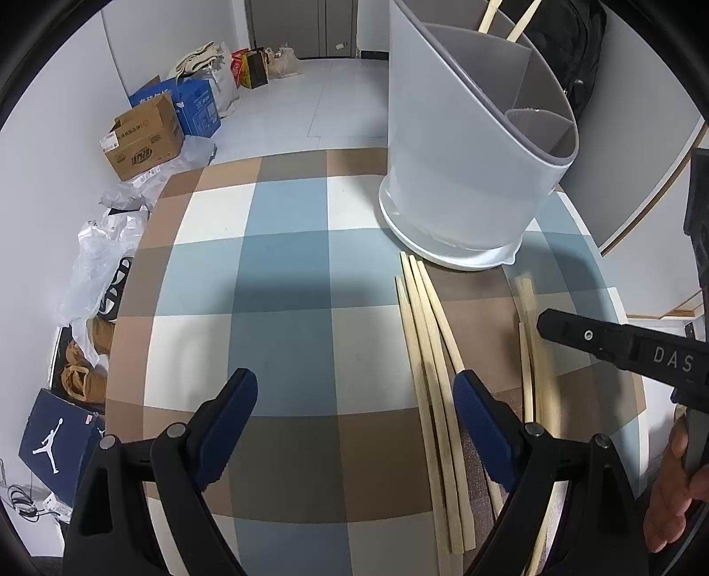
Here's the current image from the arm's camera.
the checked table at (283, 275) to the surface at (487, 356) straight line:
0.14 m
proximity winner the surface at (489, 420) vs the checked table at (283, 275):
The surface at (489, 420)
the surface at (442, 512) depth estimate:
0.11 m
